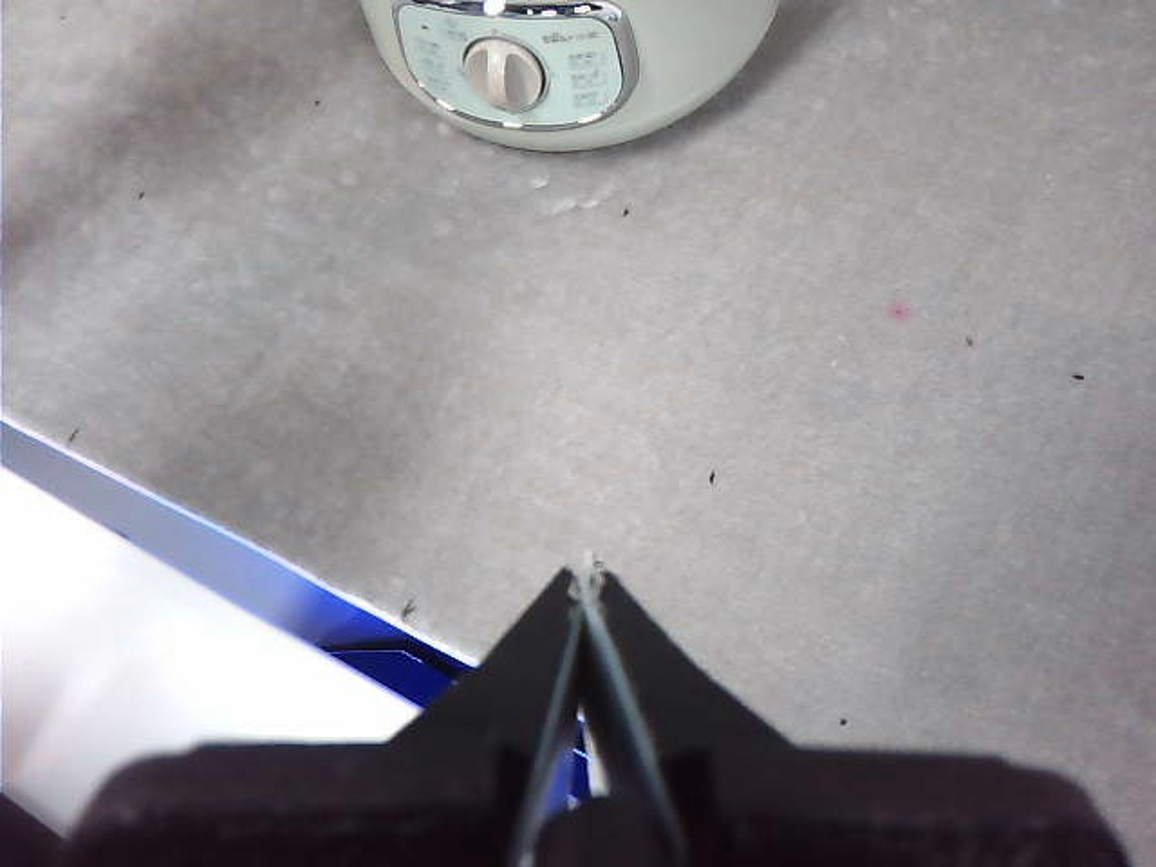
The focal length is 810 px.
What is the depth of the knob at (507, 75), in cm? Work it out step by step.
Physical size: about 3.8 cm
Endpoints: (466, 55), (541, 93)
Size in the image = sqrt((541 - 466)^2 + (93 - 55)^2) = 84 px
Depth = focal length * physical size / size in the image = 810 * 3.8 / 84 = 36.6 cm
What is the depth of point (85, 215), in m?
0.499
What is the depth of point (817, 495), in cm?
39.4
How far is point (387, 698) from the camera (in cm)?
38.5
